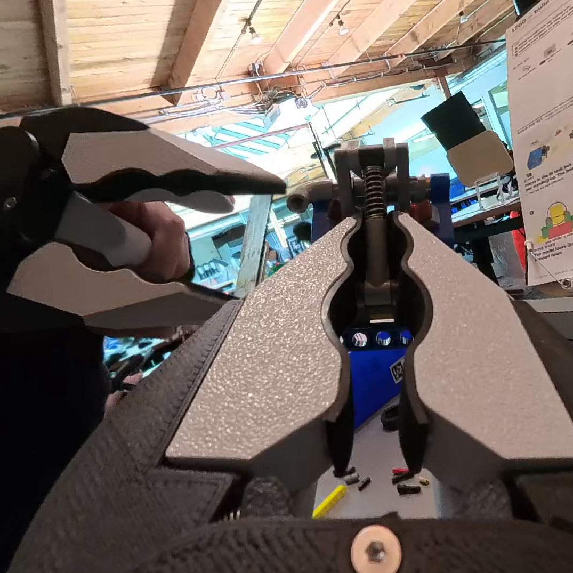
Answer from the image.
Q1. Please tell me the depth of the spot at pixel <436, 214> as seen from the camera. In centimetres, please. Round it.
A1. 14

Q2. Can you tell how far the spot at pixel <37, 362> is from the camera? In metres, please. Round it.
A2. 0.31

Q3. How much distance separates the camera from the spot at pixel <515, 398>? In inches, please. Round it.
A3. 3

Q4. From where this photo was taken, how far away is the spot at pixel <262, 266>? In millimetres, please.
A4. 1524

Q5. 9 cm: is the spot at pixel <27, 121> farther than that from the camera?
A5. yep

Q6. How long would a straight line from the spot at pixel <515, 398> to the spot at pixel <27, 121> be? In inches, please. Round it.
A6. 9

